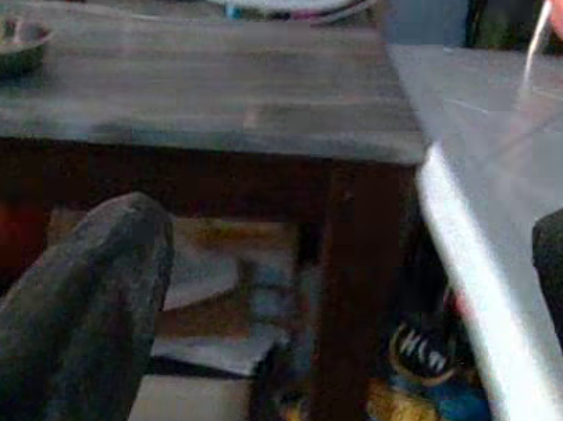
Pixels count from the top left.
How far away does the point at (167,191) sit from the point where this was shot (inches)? I'd say 16.7 inches.
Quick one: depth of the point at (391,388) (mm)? About 805 millimetres from the camera.
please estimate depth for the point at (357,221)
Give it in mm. Maybe 431 millimetres.
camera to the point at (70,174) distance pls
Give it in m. Estimated at 0.418 metres.
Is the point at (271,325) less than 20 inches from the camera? No.
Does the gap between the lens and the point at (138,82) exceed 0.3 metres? Yes.
